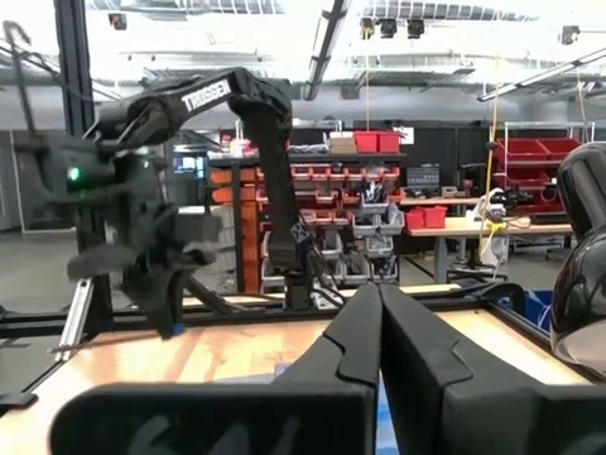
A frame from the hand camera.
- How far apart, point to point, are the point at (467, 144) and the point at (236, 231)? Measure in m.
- The point at (467, 144) and the point at (236, 231) sit about 2.63 meters from each other.
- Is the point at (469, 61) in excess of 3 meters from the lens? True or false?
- True
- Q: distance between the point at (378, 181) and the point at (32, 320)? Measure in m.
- The real-world distance between the point at (378, 181) and the point at (32, 320) is approximately 1.74 meters.
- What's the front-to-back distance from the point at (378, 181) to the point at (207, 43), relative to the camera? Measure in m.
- With the point at (378, 181) set to zero depth, the point at (207, 43) sits at 2.14 meters.
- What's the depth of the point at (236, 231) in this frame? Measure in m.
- Along the camera's viewing axis, the point at (236, 231) is 2.69 meters out.
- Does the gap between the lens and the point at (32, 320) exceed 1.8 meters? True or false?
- False
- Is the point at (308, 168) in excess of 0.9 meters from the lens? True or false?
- True
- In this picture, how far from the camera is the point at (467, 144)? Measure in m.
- Relative to the camera, the point at (467, 144) sits at a depth of 4.02 meters.
